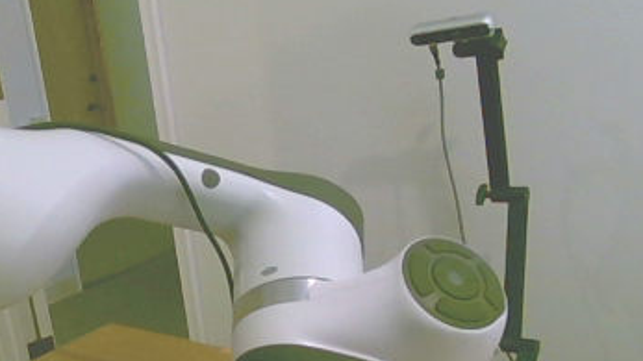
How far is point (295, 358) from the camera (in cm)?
45.4
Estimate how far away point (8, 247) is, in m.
0.378
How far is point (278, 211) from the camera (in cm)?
51.6
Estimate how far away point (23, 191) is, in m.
0.385
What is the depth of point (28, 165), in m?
0.396
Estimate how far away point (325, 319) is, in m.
0.457
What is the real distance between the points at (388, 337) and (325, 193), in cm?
12.7
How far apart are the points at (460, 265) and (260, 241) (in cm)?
13.5
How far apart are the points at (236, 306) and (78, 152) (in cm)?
15.4
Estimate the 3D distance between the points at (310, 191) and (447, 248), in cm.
11.0
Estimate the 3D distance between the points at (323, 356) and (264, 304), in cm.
5.2
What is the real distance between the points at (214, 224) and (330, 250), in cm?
8.9
